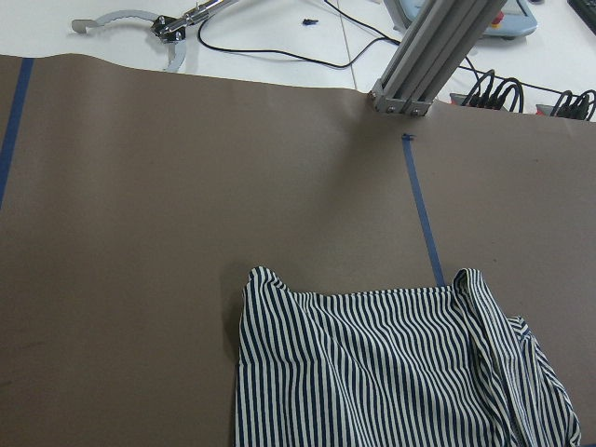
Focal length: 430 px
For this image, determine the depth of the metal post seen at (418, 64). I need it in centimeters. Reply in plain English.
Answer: Close to 45.2 centimeters.
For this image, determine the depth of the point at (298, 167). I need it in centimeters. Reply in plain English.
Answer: Close to 45.0 centimeters.
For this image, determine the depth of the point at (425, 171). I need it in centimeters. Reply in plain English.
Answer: Close to 49.1 centimeters.
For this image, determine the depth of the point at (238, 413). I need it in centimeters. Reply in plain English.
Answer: Close to 33.2 centimeters.
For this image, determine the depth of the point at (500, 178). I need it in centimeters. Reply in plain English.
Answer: Close to 51.9 centimeters.
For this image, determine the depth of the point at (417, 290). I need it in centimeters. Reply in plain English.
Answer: Close to 41.9 centimeters.
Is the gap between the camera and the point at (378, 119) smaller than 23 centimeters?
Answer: No
